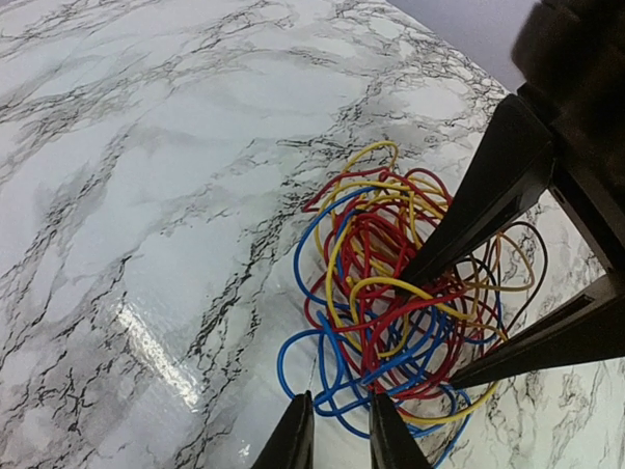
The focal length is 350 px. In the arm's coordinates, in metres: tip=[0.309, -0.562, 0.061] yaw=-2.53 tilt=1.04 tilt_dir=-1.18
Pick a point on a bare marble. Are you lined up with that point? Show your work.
Bare marble: pixel (181, 106)
Going straight down, the gripper lands at: (304, 414)
Offset right in the image ≈ -0.085 m
Offset up in the image ≈ 0.160 m
Image right, in the arm's axes = (cos(yaw), sin(yaw)) = (cos(-2.53), sin(-2.53)) = (-0.819, -0.574)
Image up, in the arm's axes = (-sin(yaw), cos(yaw)) = (0.574, -0.819)
Move = offset right × image right + offset up × image up = -0.085 × (-0.819, -0.574) + 0.160 × (0.574, -0.819) = (0.161, -0.082) m
Goal = tip + move = (0.309, -0.562) + (0.161, -0.082) = (0.470, -0.644) m
Distance to move = √(0.161² + (-0.082)²) = 0.181 m
Lined up (within 0.02 m)? 0.181 ≥ 0.02, so no
